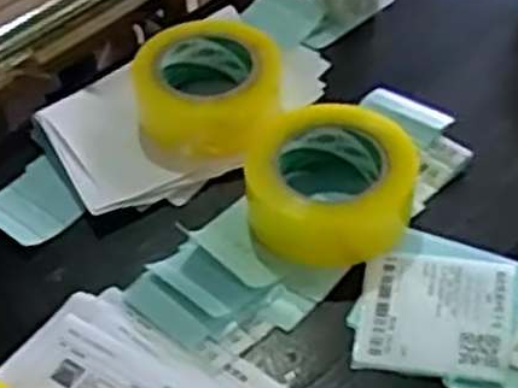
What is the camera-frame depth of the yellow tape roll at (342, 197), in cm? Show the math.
Edges: (243, 174), (419, 174)
True size parallel to the image plane ~ 13.5 cm
Size in pixels = 419 - 243 = 176 px
Focal length ~ 890 px
Depth = focal length * true size / size in pixels = 890 * 13.5 / 176 = 68.3 cm
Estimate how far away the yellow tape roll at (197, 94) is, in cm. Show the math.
Edges: (206, 18), (205, 166)
True size parallel to the image plane ~ 12.7 cm
Size in pixels = sqrt((206 - 205)**2 + (166 - 18)**2) = 148 px
Depth = focal length * true size / size in pixels = 890 * 12.7 / 148 = 76.4 cm
